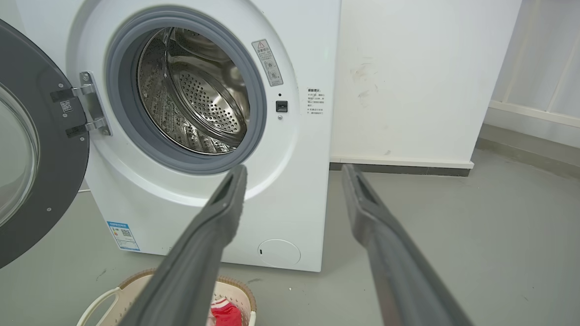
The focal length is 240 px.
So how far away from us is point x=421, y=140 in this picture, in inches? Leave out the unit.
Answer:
42
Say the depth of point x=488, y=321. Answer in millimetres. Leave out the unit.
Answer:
571
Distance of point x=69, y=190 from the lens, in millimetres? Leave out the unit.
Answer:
496
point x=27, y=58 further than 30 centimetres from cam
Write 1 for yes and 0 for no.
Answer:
1
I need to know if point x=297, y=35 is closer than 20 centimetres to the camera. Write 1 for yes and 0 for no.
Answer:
0
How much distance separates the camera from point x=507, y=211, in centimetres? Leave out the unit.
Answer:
90
